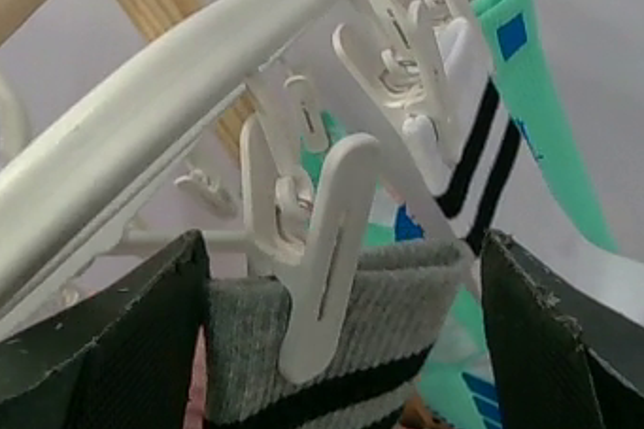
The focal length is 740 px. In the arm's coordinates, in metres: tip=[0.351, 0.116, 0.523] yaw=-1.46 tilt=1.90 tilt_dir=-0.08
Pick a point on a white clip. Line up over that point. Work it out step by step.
White clip: pixel (323, 244)
Going straight down, the gripper lands at: (342, 246)
Error right in the picture ≈ -0.002 m
Error up in the picture ≈ -0.006 m
Picture right, in the arm's axes = (cos(yaw), sin(yaw)) = (cos(-1.46), sin(-1.46)) = (0.111, -0.994)
Picture up, in the arm's axes = (-sin(yaw), cos(yaw)) = (0.994, 0.111)
Move = error right · picture right + error up · picture up = -0.002 · (0.111, -0.994) + (-0.006) · (0.994, 0.111) = (-0.006, 0.001) m
Goal = tip + move = (0.351, 0.116) + (-0.006, 0.001) = (0.345, 0.117) m
Distance to move = √((-0.006)² + 0.001²) = 0.006 m
Lined up before moving (within 0.02 m)? 0.006 < 0.02, so yes
